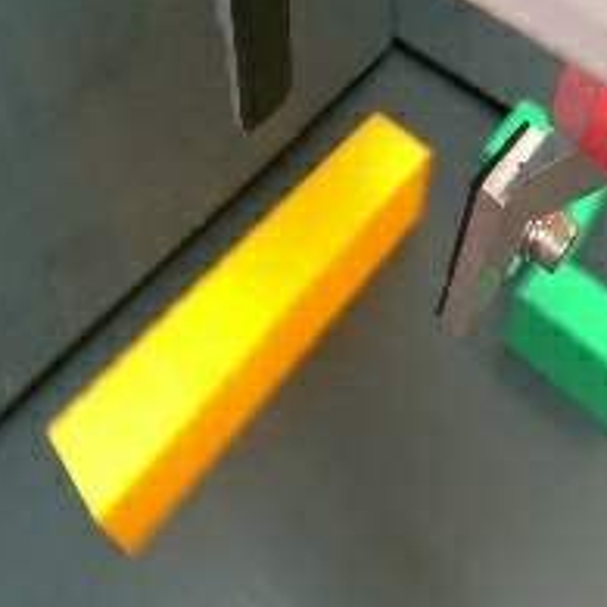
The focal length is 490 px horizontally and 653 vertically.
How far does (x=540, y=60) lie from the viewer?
29.5 cm

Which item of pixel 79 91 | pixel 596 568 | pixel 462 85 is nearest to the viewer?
pixel 596 568

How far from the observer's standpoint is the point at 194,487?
0.714 ft

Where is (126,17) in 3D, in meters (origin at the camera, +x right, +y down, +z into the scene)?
(-0.091, -0.111, 0.250)

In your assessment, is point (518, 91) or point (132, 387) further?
point (518, 91)

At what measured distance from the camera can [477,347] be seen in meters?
0.24

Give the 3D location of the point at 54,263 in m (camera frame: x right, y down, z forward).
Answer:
(-0.120, -0.015, 0.238)

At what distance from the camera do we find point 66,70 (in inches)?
9.37

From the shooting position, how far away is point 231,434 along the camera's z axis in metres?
0.23

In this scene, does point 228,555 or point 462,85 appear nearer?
point 228,555

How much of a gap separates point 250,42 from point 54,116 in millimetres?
130

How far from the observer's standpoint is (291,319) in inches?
8.64

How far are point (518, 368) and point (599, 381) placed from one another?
3.6 centimetres

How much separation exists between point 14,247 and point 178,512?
12.0 cm

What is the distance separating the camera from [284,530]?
20.7 cm

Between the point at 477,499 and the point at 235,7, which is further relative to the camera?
the point at 477,499

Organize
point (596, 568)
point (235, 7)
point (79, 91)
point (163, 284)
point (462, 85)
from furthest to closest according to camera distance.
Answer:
point (462, 85)
point (163, 284)
point (79, 91)
point (596, 568)
point (235, 7)

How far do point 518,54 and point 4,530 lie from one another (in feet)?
1.11

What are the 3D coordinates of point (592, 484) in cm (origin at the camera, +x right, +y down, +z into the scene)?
(12.7, 5.9, 20.9)

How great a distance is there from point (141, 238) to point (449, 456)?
6.89 inches

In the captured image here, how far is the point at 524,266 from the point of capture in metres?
0.26

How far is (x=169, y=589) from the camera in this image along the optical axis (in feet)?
0.65

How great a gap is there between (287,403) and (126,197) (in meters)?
0.12
